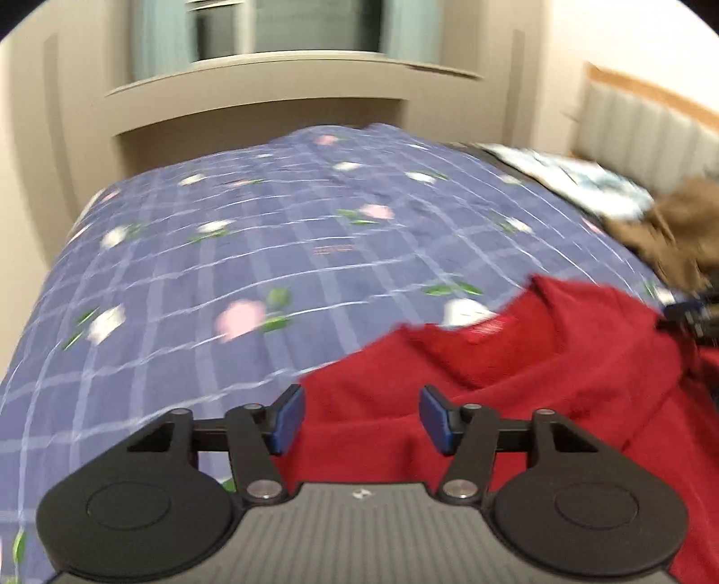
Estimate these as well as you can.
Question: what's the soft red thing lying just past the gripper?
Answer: it's a red piece of clothing that looks like a sweater or sweatshirt.

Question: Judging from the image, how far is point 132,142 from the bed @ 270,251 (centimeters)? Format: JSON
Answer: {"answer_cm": 133.9}

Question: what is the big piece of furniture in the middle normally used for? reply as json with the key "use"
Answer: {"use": "sleeping or resting on"}

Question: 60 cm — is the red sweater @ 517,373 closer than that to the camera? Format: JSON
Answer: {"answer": true}

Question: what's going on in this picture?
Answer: a gripper is held over a bed with a floral quilt, with a red garment lying in front of it and a window in the background.

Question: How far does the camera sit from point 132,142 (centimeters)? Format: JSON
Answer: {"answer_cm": 109.8}

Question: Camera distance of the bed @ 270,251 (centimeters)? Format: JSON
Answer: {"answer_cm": 40.8}

